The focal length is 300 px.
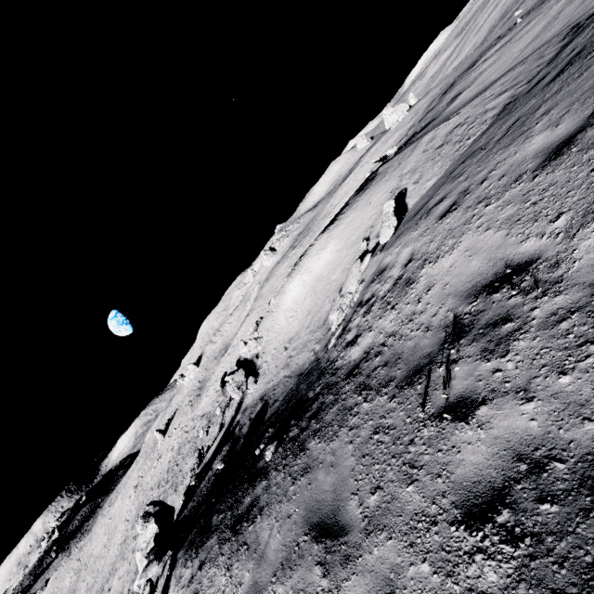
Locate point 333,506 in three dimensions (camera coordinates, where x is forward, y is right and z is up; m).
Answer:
(4.14, 0.51, -2.92)

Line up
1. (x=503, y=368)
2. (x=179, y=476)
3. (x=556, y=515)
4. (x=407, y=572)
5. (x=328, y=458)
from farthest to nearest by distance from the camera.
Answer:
1. (x=179, y=476)
2. (x=328, y=458)
3. (x=503, y=368)
4. (x=407, y=572)
5. (x=556, y=515)

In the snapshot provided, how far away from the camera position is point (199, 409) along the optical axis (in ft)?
142

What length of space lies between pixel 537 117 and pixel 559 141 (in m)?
1.75

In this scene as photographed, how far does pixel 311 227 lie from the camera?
40.4m

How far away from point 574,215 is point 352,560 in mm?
4746

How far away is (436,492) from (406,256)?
5.19 metres

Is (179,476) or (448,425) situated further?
(179,476)

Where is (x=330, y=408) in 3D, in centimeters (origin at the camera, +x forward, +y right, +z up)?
(629, 72, -237)

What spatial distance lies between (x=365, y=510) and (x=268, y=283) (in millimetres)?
42940

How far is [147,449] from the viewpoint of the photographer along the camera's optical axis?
207 feet

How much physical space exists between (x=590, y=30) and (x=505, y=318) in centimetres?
858

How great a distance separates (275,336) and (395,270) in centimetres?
1298

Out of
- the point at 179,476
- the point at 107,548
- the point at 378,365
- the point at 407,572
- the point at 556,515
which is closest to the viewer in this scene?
the point at 556,515

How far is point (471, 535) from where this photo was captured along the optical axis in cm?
243

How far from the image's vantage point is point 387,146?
26.6 meters

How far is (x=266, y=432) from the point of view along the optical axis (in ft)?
32.1

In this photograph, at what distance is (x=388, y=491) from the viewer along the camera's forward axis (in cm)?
349

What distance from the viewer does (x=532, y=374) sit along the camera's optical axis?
288 centimetres

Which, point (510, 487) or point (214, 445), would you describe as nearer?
point (510, 487)

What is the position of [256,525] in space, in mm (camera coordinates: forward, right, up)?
(5652, -768, -4354)

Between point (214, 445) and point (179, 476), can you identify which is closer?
point (214, 445)

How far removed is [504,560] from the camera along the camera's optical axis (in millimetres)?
2145
